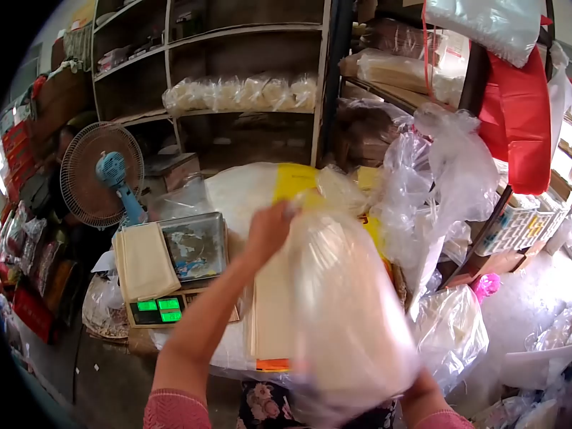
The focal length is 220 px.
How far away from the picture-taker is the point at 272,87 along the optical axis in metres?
0.793

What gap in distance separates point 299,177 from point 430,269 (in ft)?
2.141

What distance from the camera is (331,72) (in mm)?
1225

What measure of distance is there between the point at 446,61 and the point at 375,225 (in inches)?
46.22

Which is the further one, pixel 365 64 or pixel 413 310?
pixel 365 64

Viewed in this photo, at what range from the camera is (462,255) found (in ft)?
2.051

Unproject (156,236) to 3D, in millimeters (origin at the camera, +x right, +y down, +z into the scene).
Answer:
(-368, 59, 542)

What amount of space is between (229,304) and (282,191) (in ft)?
2.120

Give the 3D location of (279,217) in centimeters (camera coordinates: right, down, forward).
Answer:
(-1.0, 0.5, 33.6)

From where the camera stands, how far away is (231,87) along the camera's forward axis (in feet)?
2.592

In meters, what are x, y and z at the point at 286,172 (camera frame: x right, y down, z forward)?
(-0.001, -0.188, 0.986)

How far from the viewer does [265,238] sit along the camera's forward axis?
322 millimetres

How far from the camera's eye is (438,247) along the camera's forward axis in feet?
1.580

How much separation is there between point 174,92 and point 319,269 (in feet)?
3.237

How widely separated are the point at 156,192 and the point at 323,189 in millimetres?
773

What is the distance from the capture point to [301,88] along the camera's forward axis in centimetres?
77.5

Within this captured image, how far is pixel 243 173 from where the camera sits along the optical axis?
0.976 m

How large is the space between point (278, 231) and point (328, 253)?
0.084 meters

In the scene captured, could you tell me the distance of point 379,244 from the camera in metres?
0.639
